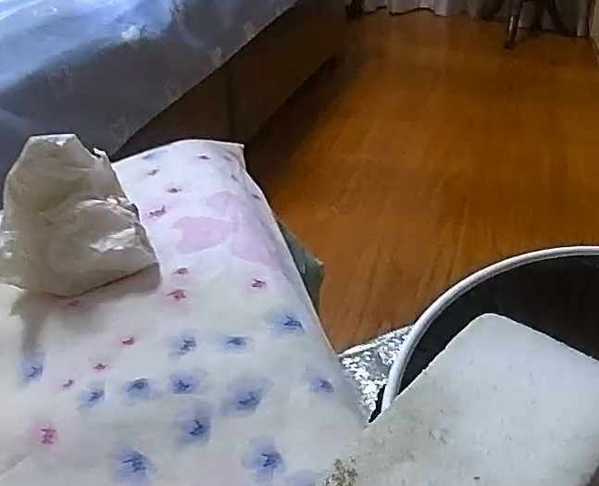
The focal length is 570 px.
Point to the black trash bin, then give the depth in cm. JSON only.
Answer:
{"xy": [570, 257], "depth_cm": 23.6}

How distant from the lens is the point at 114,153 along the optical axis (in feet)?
2.67

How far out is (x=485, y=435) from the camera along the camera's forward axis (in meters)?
0.11

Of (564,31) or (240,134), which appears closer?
(240,134)

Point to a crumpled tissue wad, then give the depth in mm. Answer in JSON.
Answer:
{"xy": [70, 231], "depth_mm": 226}

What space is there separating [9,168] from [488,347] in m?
0.64

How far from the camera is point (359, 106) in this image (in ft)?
4.97

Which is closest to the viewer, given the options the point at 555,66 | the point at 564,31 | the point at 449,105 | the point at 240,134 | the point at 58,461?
the point at 58,461

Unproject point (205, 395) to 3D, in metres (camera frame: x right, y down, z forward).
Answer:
(-0.032, 0.049, 0.183)

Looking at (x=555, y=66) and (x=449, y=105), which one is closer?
(x=449, y=105)

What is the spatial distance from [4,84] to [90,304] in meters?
0.52

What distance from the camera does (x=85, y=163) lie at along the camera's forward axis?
23.3 cm

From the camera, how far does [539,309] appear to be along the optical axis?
0.807 feet

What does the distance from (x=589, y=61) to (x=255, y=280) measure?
1959 millimetres

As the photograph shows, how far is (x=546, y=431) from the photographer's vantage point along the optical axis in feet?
0.34

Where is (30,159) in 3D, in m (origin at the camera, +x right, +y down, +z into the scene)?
(-0.112, -0.039, 0.218)

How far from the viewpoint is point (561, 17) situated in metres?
2.01

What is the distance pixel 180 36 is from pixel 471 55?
122.0 cm

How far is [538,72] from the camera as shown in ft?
5.51

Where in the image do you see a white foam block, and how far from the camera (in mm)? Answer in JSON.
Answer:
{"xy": [472, 483], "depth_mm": 99}
